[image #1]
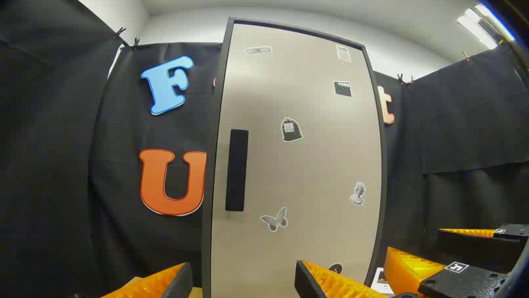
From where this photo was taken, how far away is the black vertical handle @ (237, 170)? The black vertical handle @ (237, 170) sits about 32.0 centimetres away.
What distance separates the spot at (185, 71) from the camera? Depth: 87.6 centimetres.
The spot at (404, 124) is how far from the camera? Around 101.8 centimetres.
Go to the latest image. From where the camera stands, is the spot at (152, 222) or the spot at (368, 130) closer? The spot at (368, 130), it seems.
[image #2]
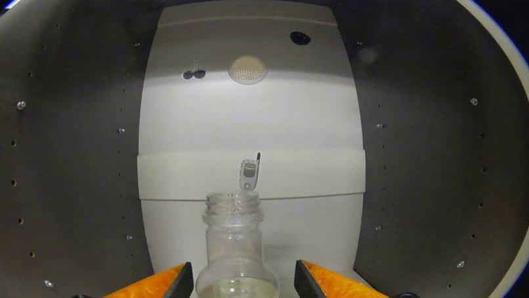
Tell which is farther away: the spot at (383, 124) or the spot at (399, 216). The spot at (383, 124) sits farther back.
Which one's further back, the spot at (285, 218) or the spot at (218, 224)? My answer is the spot at (285, 218).
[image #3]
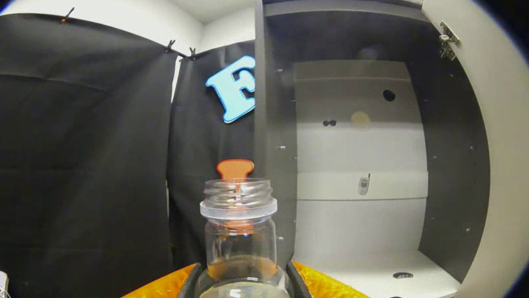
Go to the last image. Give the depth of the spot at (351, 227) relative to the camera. About 48.0 centimetres.
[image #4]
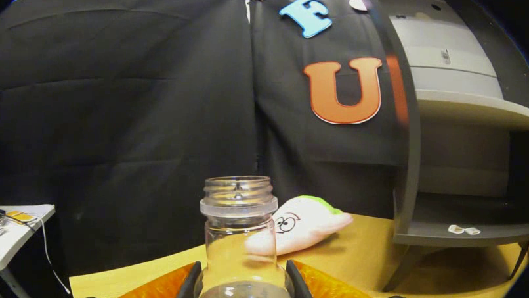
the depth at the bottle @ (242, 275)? 9.1 centimetres from the camera.
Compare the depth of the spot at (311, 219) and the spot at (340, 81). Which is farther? The spot at (340, 81), it's more distant.
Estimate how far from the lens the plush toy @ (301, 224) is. 37.6 centimetres, roughly.
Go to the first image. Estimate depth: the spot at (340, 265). That's 32.9 centimetres.
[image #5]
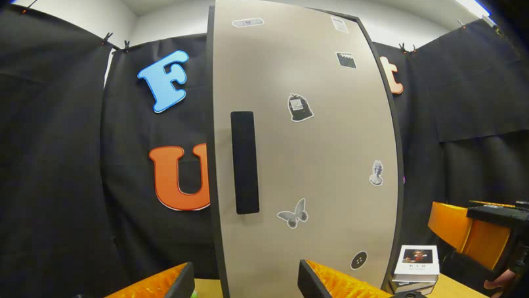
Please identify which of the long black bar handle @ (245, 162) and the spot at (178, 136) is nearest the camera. The long black bar handle @ (245, 162), by the look of it.
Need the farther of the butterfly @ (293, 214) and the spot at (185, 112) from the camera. The farther one is the spot at (185, 112).
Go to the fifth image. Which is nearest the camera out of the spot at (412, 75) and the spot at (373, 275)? The spot at (373, 275) is in front.
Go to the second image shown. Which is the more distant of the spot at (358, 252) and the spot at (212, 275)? The spot at (358, 252) is further.
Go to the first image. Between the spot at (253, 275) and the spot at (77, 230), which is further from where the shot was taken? It's the spot at (77, 230).
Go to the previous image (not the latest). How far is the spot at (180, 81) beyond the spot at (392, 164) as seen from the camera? 13.8 centimetres, approximately.
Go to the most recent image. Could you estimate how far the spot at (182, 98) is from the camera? Depth: 80.5 centimetres.
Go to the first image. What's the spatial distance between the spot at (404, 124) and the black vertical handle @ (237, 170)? Somewhere around 113.2 centimetres.
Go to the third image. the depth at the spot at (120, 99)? It's roughly 67.3 centimetres from the lens.
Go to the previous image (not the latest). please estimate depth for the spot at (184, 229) 67.6 centimetres or so.
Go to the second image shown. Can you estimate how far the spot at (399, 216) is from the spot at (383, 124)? Best guess: 14.4 centimetres.
